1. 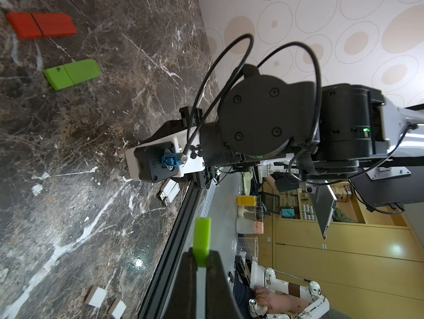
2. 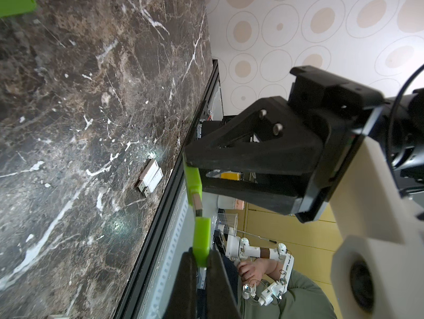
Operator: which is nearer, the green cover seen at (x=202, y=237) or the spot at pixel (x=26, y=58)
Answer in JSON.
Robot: {"result": "green cover seen at (x=202, y=237)"}
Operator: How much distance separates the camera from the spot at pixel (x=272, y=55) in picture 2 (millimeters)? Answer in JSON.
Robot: {"result_mm": 613}
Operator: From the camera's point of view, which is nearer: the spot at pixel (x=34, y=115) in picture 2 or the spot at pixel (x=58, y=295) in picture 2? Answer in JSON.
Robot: {"result": "spot at pixel (x=34, y=115) in picture 2"}
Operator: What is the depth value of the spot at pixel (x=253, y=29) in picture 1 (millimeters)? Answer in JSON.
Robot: {"result_mm": 600}
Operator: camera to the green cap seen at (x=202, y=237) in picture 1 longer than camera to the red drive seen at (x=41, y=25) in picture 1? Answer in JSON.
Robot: {"result": false}
